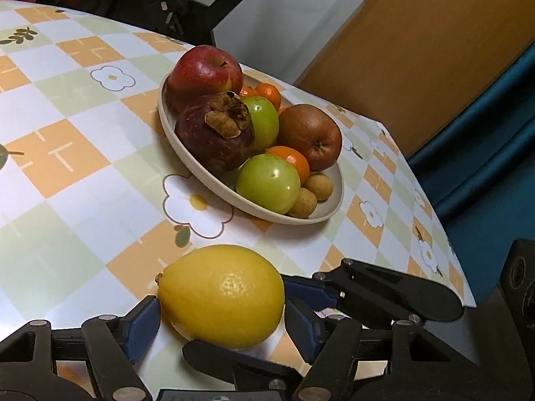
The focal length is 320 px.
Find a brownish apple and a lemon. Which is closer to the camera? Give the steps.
Brownish apple: pixel (310, 137), depth ≈ 24.0 cm
Lemon: pixel (222, 295), depth ≈ 12.5 cm
Depths: 12.5 < 24.0
Closer to the camera: lemon
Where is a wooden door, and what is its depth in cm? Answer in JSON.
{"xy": [418, 49], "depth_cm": 43.0}
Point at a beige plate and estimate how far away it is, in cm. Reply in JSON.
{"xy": [215, 186], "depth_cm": 19.3}
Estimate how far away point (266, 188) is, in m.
0.198
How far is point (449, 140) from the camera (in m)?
0.527
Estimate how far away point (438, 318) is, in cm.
12.6
